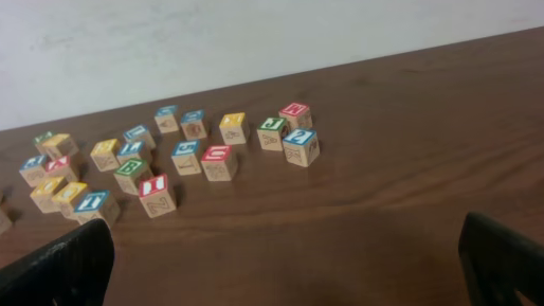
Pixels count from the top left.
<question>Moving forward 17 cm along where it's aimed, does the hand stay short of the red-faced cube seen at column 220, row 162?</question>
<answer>yes</answer>
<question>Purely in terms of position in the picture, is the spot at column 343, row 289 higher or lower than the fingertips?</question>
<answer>lower</answer>
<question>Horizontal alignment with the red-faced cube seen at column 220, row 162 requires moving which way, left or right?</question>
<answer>left</answer>
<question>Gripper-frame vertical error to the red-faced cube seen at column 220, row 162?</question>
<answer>down by 12.4 cm</answer>
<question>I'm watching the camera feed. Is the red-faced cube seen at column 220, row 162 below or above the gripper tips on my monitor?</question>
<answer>above</answer>
